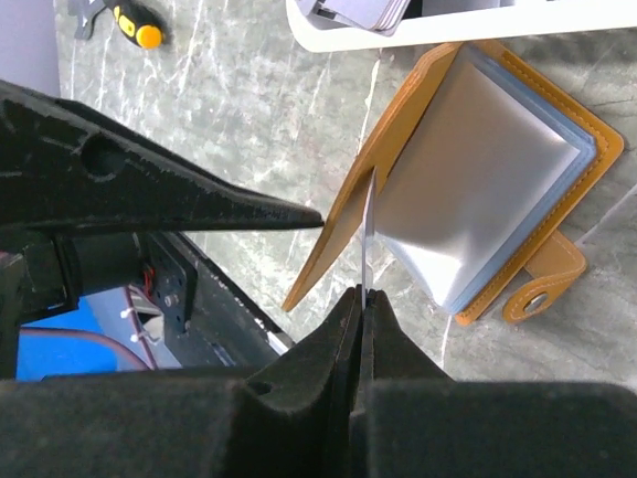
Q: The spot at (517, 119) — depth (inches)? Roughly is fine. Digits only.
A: 6
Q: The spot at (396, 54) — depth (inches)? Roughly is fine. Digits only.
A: 9
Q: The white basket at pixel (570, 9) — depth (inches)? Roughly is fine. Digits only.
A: 5
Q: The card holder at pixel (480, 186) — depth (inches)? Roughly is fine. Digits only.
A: 6
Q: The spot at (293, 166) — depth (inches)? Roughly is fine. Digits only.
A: 12
